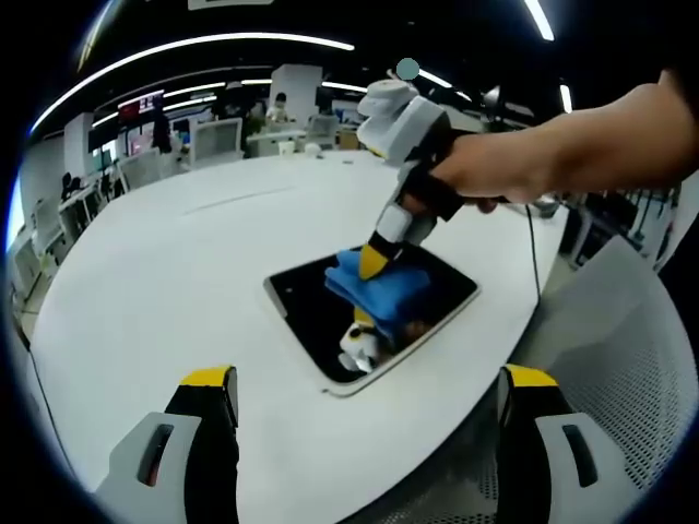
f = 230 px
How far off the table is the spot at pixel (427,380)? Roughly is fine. 0 centimeters
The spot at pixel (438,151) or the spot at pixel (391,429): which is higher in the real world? The spot at pixel (438,151)
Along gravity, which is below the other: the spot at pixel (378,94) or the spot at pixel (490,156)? The spot at pixel (490,156)
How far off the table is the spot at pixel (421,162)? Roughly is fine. 15 centimeters
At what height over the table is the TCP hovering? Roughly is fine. 6 centimeters
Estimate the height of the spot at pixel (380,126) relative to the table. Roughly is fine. 18 centimeters
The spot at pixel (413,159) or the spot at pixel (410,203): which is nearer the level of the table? The spot at pixel (410,203)
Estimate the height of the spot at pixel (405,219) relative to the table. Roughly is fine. 11 centimeters
